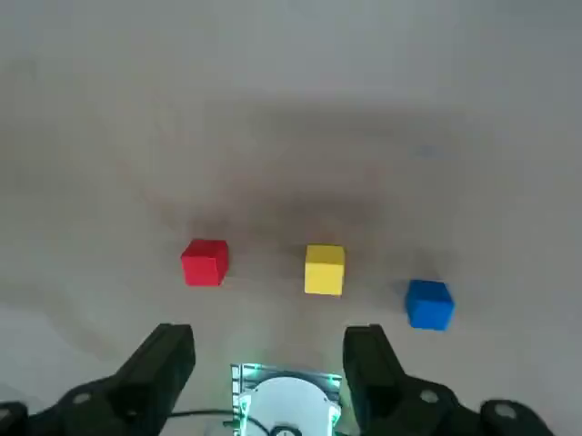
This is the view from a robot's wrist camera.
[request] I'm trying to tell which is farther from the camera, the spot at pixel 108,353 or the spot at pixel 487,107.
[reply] The spot at pixel 108,353
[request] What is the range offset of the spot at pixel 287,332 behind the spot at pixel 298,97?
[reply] 16.9 cm
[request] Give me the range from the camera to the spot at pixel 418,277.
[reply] 50.8 cm
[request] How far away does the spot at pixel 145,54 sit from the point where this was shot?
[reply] 40.5 cm
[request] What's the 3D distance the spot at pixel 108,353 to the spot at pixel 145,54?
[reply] 53.1 cm
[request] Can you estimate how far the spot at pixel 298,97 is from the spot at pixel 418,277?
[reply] 30.2 cm
